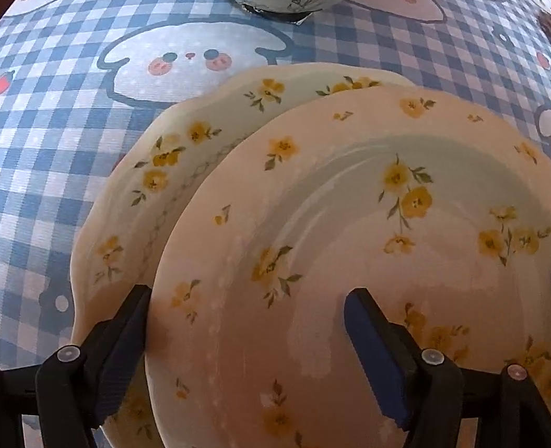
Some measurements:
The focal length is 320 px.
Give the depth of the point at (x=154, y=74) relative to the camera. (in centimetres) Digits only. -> 16.6
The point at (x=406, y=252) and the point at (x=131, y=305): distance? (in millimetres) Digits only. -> 108
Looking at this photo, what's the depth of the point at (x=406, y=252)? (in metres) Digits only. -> 0.128
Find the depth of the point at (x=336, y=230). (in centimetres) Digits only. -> 12.4
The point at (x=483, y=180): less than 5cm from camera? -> No
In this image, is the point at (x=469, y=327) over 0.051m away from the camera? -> Yes
